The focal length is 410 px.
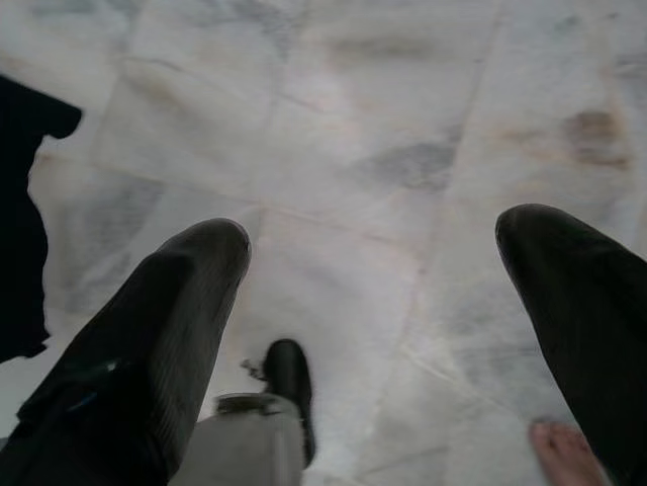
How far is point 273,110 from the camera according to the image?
0.669 m

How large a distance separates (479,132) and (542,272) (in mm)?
643

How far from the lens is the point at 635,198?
0.659 metres

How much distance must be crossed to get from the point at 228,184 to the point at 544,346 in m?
0.623

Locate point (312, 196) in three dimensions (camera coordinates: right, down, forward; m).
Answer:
(-0.022, -0.066, 0.654)

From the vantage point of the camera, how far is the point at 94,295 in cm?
65.7

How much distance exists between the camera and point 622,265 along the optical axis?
2.64 inches

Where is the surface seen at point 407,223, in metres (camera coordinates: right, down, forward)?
(0.130, -0.023, 0.647)

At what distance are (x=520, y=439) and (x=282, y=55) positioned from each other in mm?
722

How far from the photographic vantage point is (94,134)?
2.353 ft

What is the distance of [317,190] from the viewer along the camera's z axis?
0.655m

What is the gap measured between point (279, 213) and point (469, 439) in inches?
18.06

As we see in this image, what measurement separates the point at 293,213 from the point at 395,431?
375mm

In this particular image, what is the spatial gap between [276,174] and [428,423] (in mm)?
457

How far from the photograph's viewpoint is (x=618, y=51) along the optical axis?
72.6cm

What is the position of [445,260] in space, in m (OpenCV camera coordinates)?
(0.188, 0.037, 0.640)

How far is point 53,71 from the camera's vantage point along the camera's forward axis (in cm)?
76.8

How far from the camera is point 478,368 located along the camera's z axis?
0.624m
